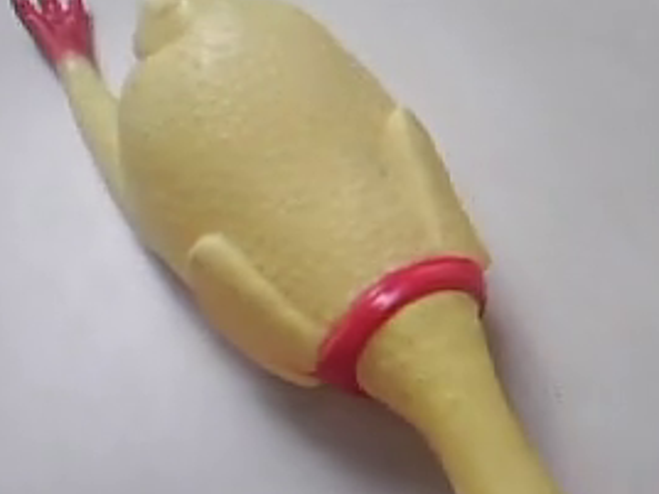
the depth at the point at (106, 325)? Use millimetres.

389

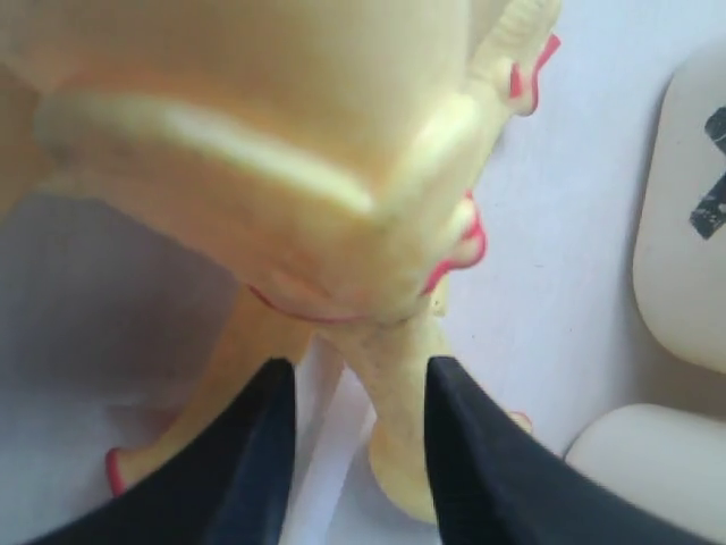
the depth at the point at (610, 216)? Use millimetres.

258

